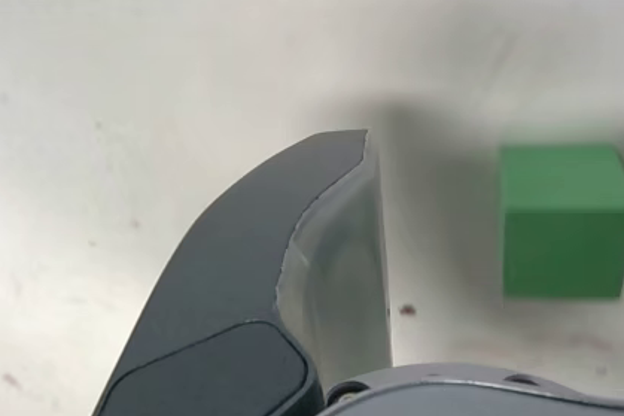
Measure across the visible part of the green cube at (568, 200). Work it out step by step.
Real size: about 5.3 cm
Endpoints: (568, 145), (568, 297)
Apparent size = 297 - 145 = 152 px
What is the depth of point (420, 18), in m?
0.190
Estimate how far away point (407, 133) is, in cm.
21.5
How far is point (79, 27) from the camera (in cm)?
20.8
